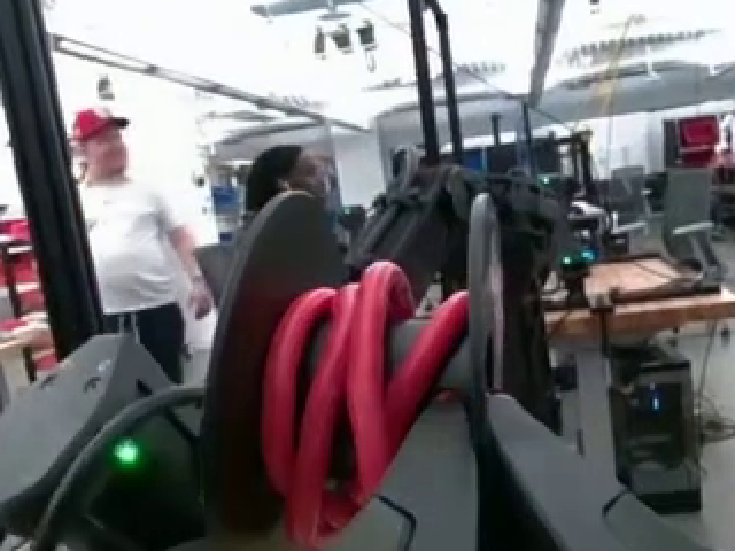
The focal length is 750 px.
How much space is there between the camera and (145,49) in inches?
201.35

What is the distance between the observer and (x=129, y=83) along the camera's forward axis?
16.932 ft

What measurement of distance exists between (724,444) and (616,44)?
305.7 cm

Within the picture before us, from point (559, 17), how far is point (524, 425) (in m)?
5.312

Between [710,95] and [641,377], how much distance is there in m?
3.392

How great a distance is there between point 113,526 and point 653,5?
546.2 centimetres

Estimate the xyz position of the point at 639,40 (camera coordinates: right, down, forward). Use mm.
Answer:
(1843, -1587, 5017)

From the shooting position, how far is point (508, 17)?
5.047 metres

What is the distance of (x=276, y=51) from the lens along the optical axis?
5266mm

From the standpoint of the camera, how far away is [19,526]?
232mm

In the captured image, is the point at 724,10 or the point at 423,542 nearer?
the point at 423,542

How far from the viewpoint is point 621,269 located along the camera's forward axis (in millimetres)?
2535

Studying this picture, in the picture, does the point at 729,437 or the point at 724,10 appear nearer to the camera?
the point at 729,437

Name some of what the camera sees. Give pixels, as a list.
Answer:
- red cord (354, 389)

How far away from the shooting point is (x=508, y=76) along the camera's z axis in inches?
202.37

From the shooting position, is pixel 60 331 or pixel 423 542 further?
pixel 60 331

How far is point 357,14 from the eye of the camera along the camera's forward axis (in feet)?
17.049

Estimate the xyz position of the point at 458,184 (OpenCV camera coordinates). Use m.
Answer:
(0.055, -0.054, 0.445)
